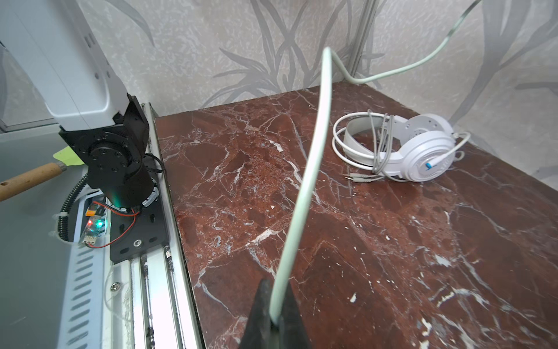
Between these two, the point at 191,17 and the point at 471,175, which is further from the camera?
the point at 191,17

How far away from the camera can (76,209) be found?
0.311m

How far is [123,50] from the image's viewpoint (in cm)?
45.4

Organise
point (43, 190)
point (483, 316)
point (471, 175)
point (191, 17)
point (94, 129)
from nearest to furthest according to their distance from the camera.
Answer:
point (94, 129)
point (483, 316)
point (43, 190)
point (471, 175)
point (191, 17)

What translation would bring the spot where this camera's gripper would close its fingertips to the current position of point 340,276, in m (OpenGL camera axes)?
(0.097, -0.080, -0.177)

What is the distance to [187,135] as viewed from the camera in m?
0.458

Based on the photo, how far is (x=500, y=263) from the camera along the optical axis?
0.980 ft

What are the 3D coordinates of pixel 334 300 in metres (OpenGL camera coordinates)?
(0.080, -0.150, -0.251)

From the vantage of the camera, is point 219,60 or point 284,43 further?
point 284,43

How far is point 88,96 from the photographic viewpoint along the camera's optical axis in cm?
19.7

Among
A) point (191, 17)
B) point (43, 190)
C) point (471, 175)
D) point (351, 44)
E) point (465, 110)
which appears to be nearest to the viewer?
point (43, 190)

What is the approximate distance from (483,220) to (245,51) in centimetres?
65.9

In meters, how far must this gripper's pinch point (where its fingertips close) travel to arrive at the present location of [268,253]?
0.200

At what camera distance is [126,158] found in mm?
240

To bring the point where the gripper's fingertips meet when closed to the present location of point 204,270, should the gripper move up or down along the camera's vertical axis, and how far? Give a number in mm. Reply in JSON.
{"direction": "down", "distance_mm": 70}

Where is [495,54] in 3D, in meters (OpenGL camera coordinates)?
(0.524, 0.266, -0.460)

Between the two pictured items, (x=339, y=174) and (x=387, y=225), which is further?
(x=339, y=174)

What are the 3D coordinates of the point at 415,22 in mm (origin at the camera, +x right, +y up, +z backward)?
(421, 421, -575)

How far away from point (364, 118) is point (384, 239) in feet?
0.912

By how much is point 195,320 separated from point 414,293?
0.283 metres

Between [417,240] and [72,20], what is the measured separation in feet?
1.592

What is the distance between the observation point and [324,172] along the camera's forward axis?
40.4 cm

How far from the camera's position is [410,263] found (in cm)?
28.9

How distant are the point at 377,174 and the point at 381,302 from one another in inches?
8.28

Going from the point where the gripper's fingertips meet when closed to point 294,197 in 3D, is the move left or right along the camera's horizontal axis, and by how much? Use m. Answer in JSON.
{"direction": "right", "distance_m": 0.042}

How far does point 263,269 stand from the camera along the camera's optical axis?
0.271 m

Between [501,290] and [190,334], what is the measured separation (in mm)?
413
